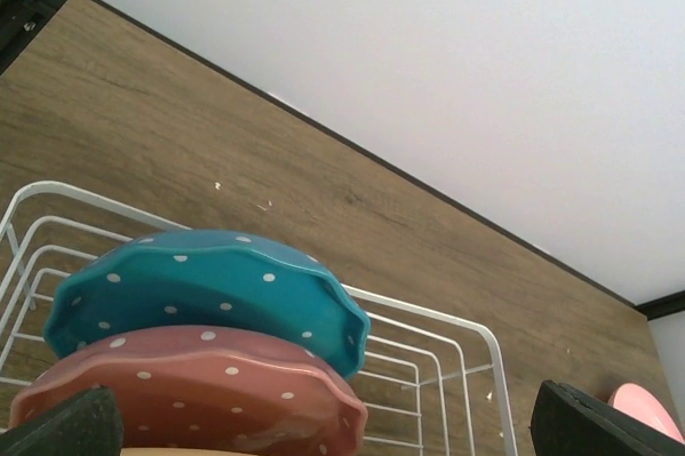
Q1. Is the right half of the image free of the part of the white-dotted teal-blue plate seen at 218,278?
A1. yes

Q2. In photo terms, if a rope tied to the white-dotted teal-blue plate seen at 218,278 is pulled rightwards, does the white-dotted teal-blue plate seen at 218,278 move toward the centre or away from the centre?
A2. toward the centre

